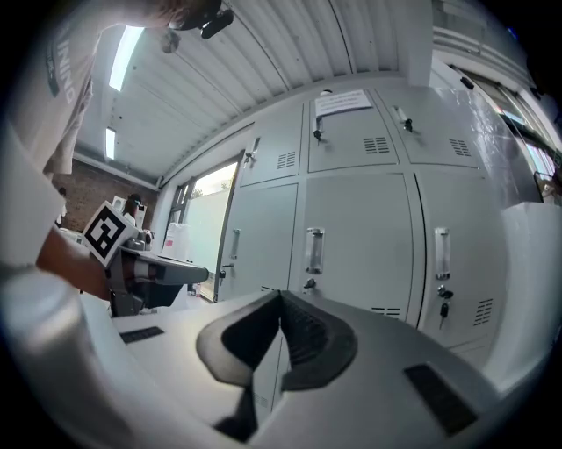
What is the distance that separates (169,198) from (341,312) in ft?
13.76

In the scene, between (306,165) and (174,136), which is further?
(174,136)

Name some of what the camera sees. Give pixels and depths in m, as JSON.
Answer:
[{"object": "door handle", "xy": [314, 251], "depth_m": 0.316}]

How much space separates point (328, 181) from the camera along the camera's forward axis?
34.6 cm

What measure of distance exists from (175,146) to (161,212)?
171.9cm

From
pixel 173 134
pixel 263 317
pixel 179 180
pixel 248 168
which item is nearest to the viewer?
pixel 263 317

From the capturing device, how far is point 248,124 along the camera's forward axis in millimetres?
1473

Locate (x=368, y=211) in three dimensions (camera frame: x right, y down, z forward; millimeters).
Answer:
(201, -30, 279)

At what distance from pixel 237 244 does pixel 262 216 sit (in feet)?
0.45

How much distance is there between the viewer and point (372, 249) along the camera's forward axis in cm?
25.5

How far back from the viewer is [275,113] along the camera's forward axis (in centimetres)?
56.4

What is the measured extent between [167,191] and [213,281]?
2.94 meters

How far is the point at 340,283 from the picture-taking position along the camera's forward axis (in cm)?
26.9

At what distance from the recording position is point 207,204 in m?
2.08

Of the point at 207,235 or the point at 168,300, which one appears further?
the point at 207,235

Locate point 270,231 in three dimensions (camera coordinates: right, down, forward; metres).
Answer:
(-0.035, 0.022, 0.396)

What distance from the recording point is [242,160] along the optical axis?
55.5 cm

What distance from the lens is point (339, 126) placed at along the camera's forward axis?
37.2 cm
